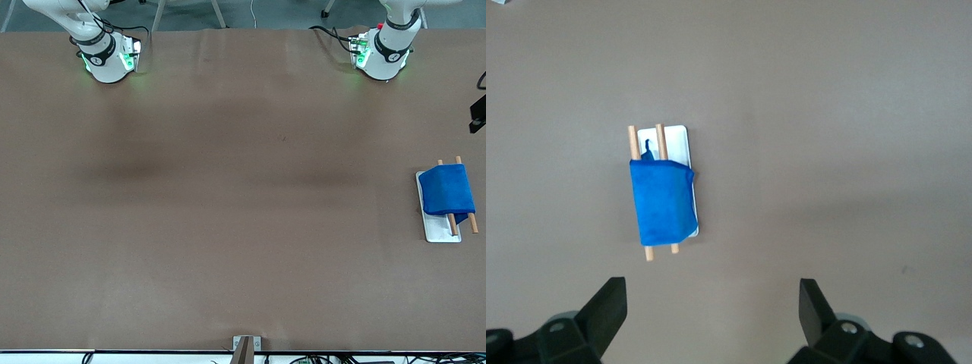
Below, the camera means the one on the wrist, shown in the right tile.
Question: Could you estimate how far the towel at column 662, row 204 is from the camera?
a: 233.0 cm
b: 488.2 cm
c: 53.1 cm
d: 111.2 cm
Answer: c: 53.1 cm

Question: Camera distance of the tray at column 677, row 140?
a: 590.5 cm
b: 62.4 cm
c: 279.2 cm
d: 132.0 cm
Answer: b: 62.4 cm

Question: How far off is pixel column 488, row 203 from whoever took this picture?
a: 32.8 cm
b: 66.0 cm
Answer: b: 66.0 cm

